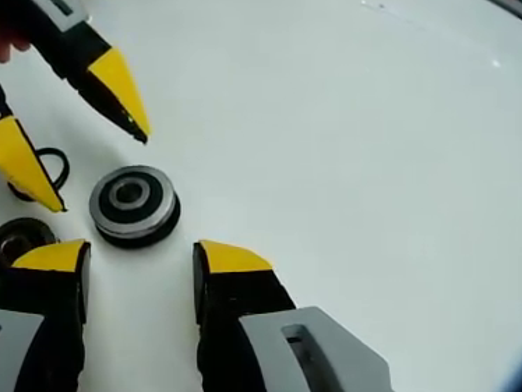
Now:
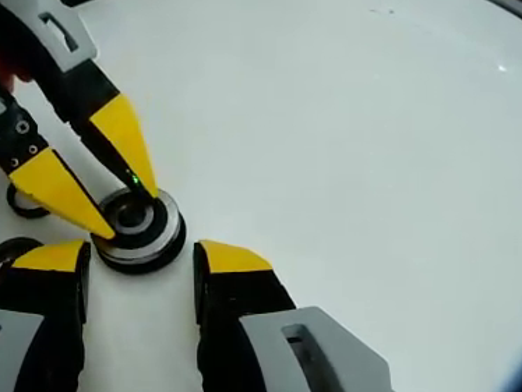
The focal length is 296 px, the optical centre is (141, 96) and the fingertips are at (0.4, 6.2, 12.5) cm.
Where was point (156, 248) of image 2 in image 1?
[151, 223]
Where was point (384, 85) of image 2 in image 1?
[374, 77]
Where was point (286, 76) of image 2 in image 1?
[278, 67]
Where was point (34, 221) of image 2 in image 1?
[30, 203]
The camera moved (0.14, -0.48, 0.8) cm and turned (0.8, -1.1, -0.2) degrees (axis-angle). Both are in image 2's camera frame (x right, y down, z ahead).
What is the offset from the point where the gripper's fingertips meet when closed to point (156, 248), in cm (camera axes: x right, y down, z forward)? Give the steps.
In image 1: (151, 223)
Lens distortion: too large to triangulate
Estimated depth ~ 11.1 cm
Right of the camera ~ 0.6 cm
Down from the camera ~ 6.3 cm
From the fingertips = (right, down, depth) - fingertips = (0.6, 6.3, 11.1) - (0.4, 6.2, 12.5) = (0.2, 0.1, -1.4) cm
Would the fingertips close on that exact spot? yes
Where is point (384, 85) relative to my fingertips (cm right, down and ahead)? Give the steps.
In image 1: (374, 77)
Lens distortion: too large to triangulate
Estimated depth ~ 18.6 cm
Right of the camera ~ 20.3 cm
Down from the camera ~ -0.9 cm
From the fingertips = (right, down, depth) - fingertips = (20.3, -0.9, 18.6) - (0.4, 6.2, 12.5) = (19.9, -7.1, 6.1) cm
Would the fingertips close on that exact spot? no
